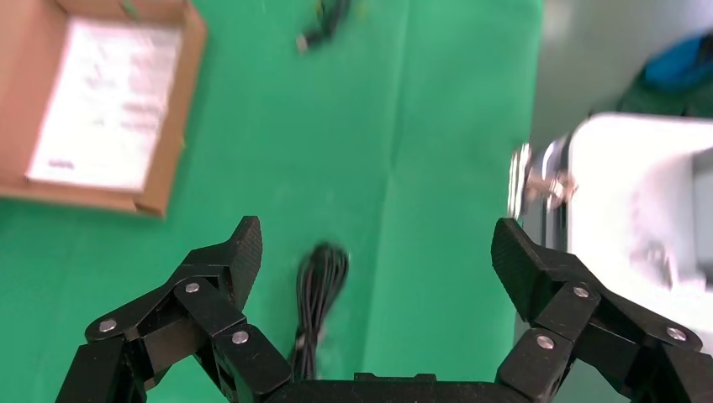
What distance separates the surface at (299,75) from the camera? Use m. 0.442
Tell me the distance from the camera to the silver arm housing at (638,210). Use m. 0.395
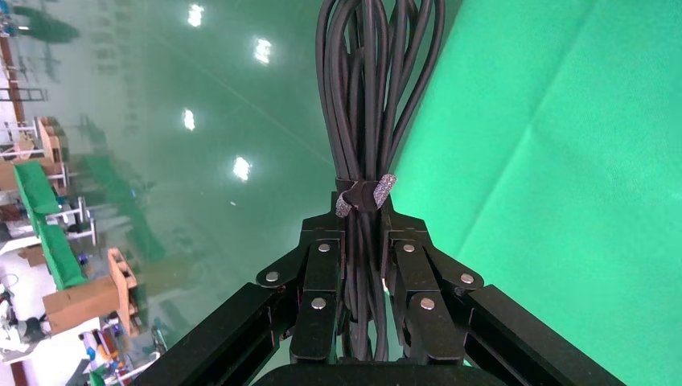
What distance separates the surface at (618,227) from the camera? Use m. 0.306
Tell me the distance from the camera to the surface at (614,256). Use m. 0.312
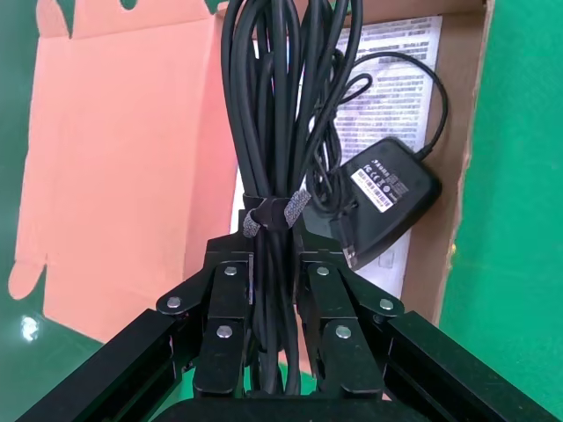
What distance separates the surface at (554,242) from the camera? Use m. 0.207
Tell me the distance from the camera to the surface at (281,401). Use m. 0.071
